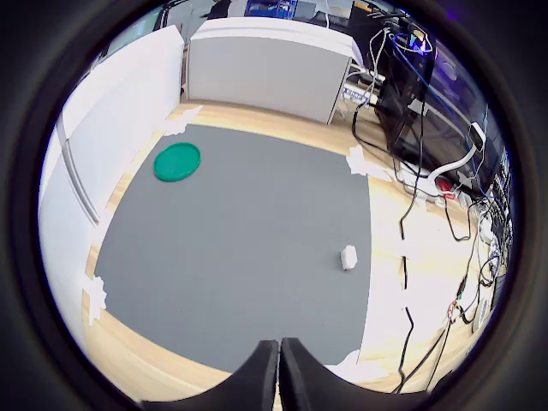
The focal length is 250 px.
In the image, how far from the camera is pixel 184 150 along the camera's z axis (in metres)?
0.375

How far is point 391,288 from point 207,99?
52.5cm

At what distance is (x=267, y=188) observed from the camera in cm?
35.5

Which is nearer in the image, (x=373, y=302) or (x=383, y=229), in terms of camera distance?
(x=373, y=302)

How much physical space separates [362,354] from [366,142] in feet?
1.321

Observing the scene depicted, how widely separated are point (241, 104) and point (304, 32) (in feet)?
0.784

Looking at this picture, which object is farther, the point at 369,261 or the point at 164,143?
the point at 164,143

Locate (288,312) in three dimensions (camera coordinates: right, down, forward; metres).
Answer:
(0.014, 0.116, 0.261)

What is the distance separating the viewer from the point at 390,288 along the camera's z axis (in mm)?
291

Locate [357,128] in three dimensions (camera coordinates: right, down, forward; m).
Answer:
(0.185, -0.193, 0.495)

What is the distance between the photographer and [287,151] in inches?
16.07

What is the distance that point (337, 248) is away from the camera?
0.316m

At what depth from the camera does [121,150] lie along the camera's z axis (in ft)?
0.994

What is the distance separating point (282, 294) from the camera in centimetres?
27.3

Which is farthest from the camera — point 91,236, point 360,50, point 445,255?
point 360,50

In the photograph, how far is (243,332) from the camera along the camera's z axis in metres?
0.240

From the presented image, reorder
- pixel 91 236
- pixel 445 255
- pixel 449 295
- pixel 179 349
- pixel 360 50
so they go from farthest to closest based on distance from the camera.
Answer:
pixel 360 50
pixel 445 255
pixel 449 295
pixel 91 236
pixel 179 349

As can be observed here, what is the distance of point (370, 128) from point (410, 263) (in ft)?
1.125

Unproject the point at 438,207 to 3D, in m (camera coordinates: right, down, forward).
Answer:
(0.353, -0.010, 0.400)

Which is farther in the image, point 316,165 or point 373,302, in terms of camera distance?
point 316,165

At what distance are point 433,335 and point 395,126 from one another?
441mm

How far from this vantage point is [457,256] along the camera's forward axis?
338mm

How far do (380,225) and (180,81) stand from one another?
0.495m
